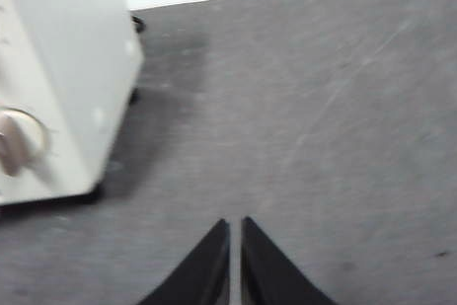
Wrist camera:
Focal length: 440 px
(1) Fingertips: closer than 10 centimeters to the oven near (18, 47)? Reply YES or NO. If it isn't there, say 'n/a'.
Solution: NO
